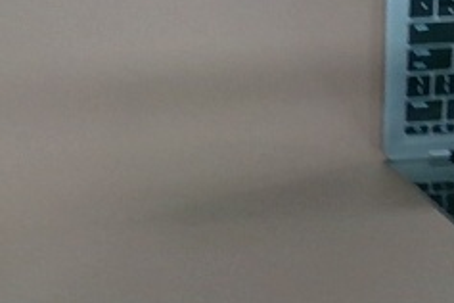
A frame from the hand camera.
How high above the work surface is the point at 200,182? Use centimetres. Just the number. 0.0
